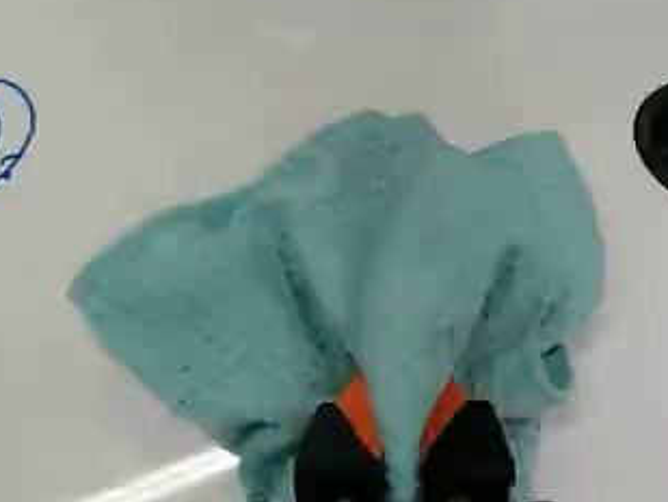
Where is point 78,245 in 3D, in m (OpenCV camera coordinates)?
(-0.115, -0.001, 0.255)

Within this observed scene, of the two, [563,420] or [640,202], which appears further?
[640,202]

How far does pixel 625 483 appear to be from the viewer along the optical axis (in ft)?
0.581

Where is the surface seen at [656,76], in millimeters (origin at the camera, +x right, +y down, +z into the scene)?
(179, -97, 276)

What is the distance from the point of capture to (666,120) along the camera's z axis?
0.847ft

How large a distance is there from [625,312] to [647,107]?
0.123m

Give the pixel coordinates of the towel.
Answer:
[344,239]

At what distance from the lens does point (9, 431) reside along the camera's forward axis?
0.214 meters

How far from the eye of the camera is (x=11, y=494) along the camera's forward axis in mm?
202

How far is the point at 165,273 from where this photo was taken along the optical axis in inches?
8.04

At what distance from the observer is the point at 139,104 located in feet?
0.969

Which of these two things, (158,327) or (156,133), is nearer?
(158,327)

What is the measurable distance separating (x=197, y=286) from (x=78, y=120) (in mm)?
147

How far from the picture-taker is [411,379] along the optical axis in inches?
5.39

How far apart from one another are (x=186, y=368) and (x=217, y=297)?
0.091 feet

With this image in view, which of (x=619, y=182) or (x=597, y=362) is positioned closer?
(x=597, y=362)

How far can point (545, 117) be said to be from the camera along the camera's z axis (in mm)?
268

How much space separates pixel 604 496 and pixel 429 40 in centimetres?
25.2
